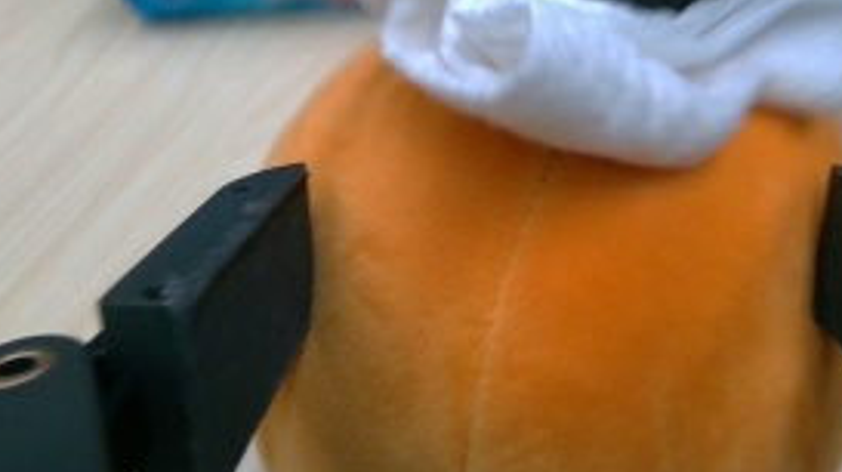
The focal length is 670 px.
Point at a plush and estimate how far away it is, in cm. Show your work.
Location: (572, 365)
Edges: (316, 288), (809, 288)
Apparent size = 809 - 316 = 493 px
Actual size ~ 6.4 cm
Depth = focal length * actual size / apparent size = 670 * 6.4 / 493 = 8.7 cm
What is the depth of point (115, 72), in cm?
27.9
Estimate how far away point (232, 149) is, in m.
0.243
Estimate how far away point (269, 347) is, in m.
0.076
